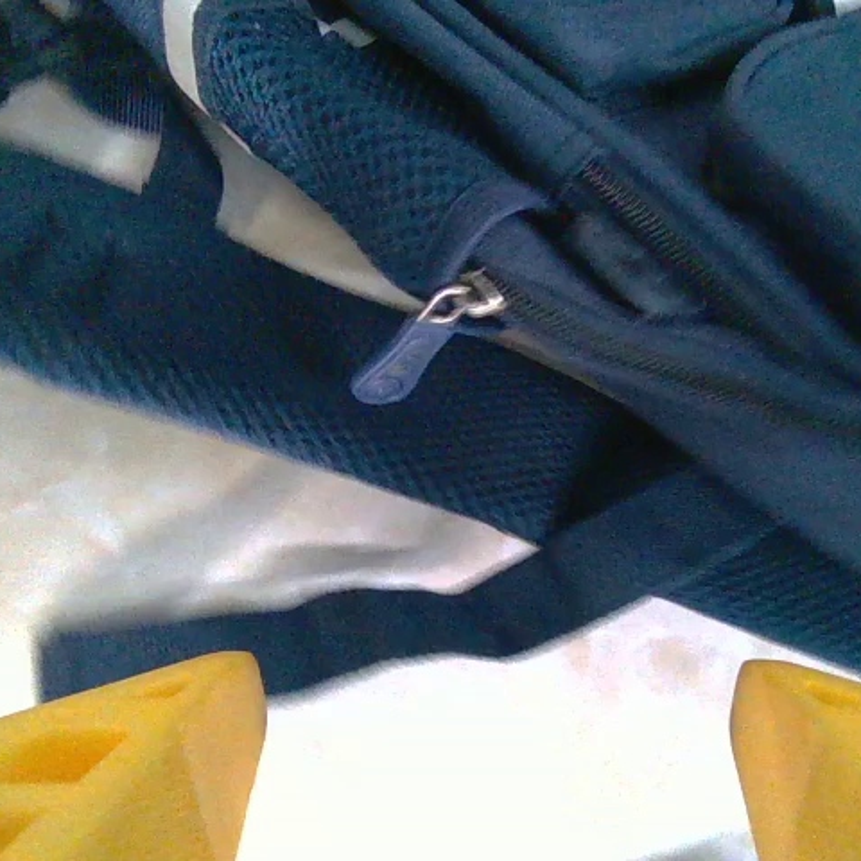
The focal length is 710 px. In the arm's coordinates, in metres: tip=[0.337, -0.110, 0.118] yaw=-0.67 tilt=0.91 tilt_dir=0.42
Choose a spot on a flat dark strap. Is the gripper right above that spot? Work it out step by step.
Flat dark strap: pixel (469, 619)
Spot straight below the gripper: (286, 680)
Offset right in the image ≈ 0.040 m
Offset up in the image ≈ 0.016 m
Image right, in the arm's axes = (cos(yaw), sin(yaw)) = (cos(-0.67), sin(-0.67)) = (0.784, -0.621)
Image up, in the arm's axes = (-sin(yaw), cos(yaw)) = (0.621, 0.784)
Move = offset right · image right + offset up · image up = 0.040 · (0.784, -0.621) + 0.016 · (0.621, 0.784) = (0.041, -0.012) m
Goal = tip + move = (0.337, -0.110) + (0.041, -0.012) = (0.378, -0.122) m
Distance to move = √(0.041² + (-0.012)²) = 0.043 m
Lined up (within 0.02 m)? 0.043 ≥ 0.02, so no
